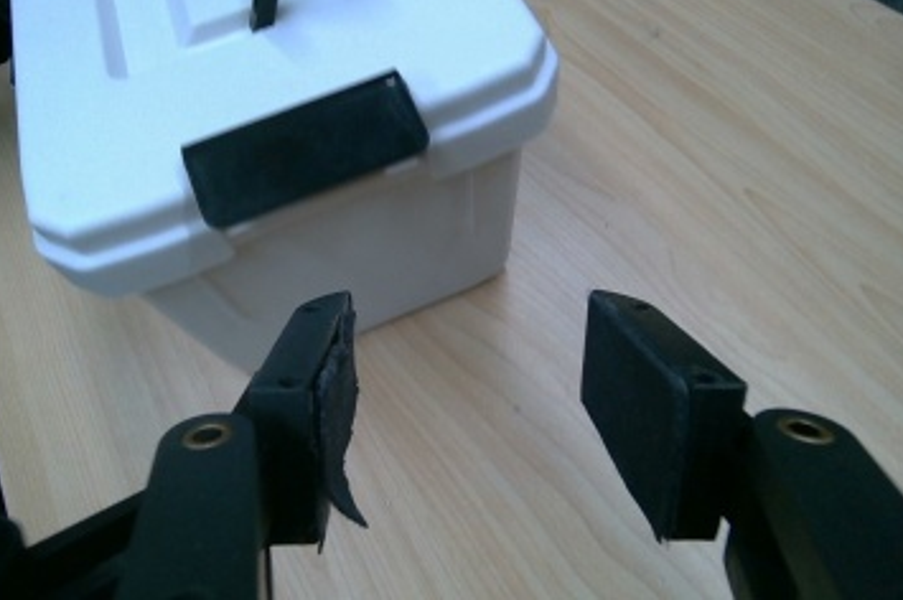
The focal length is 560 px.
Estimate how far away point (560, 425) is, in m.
0.26
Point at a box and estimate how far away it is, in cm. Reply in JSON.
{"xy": [265, 130], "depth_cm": 15.7}
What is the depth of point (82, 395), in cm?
29.6
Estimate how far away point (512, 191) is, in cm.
23.0
